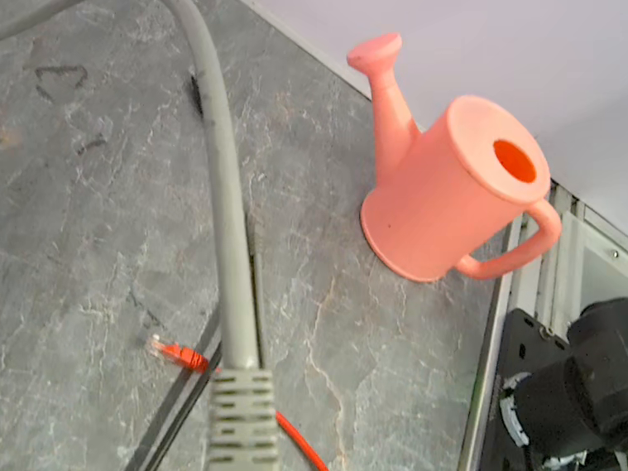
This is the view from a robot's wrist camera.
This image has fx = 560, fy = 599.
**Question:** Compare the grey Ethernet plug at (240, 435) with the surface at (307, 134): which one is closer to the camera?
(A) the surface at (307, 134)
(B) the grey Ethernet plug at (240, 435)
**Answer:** (B)

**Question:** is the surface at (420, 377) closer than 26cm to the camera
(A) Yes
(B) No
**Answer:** (B)

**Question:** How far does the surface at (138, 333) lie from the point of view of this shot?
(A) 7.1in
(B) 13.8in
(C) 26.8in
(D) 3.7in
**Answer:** (B)

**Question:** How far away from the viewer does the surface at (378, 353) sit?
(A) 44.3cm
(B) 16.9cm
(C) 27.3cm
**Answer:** (A)

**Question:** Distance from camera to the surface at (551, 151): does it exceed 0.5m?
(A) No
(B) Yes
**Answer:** (B)

